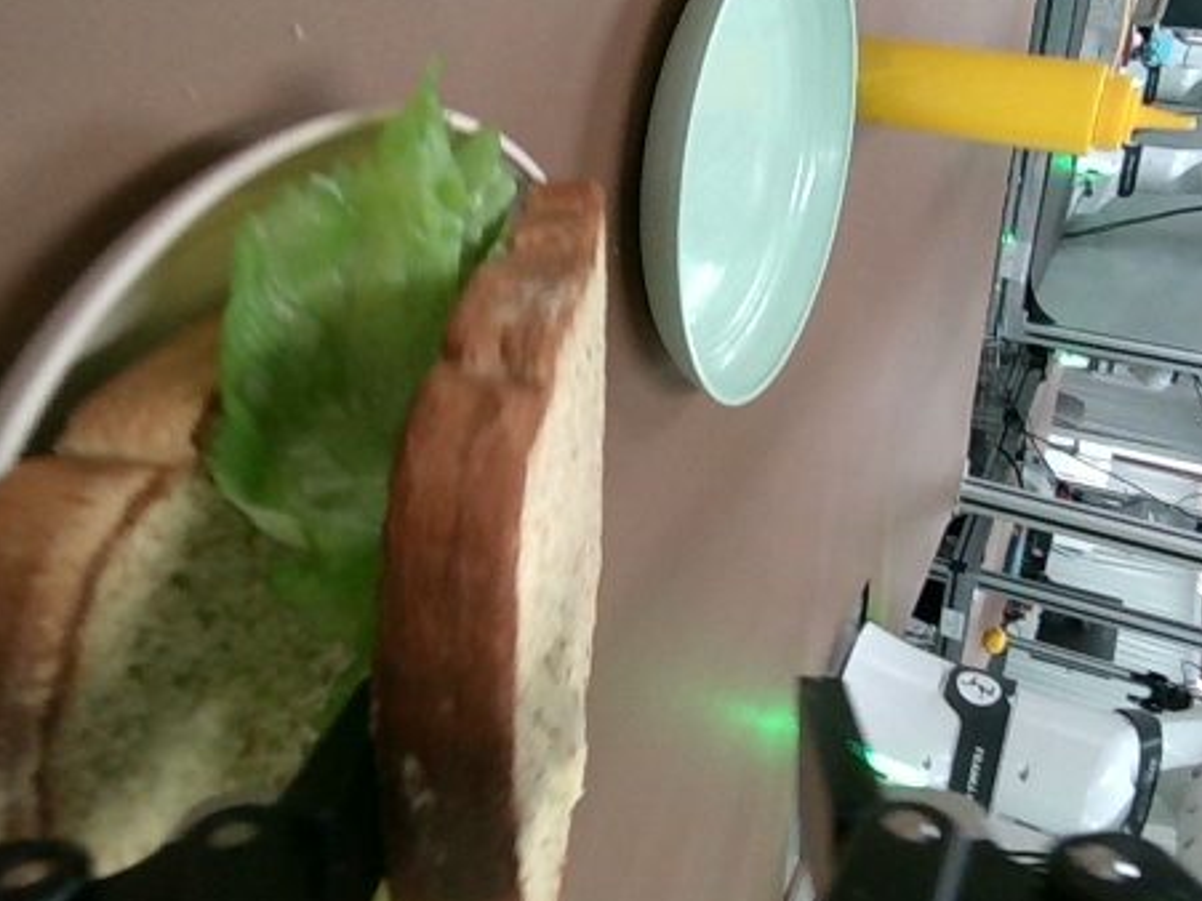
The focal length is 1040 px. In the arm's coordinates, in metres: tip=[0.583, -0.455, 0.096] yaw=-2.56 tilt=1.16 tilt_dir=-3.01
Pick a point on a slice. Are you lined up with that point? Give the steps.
Slice: at (491, 542)
Spot straight below the gripper: (340, 622)
Gap right in the picture ≈ -0.026 m, after correcting for the viewing angle (in raw pixels, the point is right of the landing spot)
Gap up in the picture ≈ 0.058 m
Picture right, in the arm's axes = (cos(yaw), sin(yaw)) = (cos(-2.56), sin(-2.56)) = (-0.836, -0.549)
Picture up, in the arm's axes = (-sin(yaw), cos(yaw)) = (0.549, -0.836)
Move = gap right × picture right + gap up × picture up = -0.026 × (-0.836, -0.549) + 0.058 × (0.549, -0.836) = (0.054, -0.034) m
Target = tip + move = (0.583, -0.455) + (0.054, -0.034) = (0.637, -0.489) m
Distance to move = √(0.054² + (-0.034)²) = 0.064 m
Lined up (within 0.02 m)? 0.064 ≥ 0.02, so no
